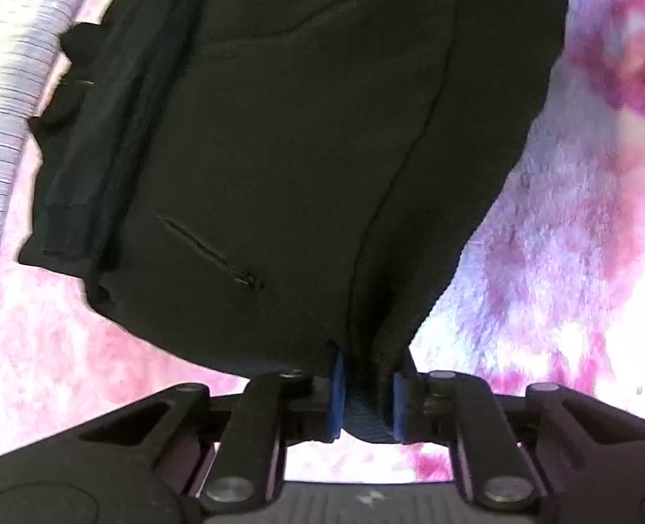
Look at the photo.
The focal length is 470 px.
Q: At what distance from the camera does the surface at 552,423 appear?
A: 2.9 inches
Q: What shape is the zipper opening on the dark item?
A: It is a short, narrow, slanted line.
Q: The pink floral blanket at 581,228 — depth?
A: 6.9 inches
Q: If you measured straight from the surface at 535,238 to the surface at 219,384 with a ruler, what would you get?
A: 7.7 inches
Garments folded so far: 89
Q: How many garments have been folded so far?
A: 89 garments
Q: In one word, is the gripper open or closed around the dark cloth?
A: Closed
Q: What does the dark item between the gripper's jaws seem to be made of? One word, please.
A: Fabric
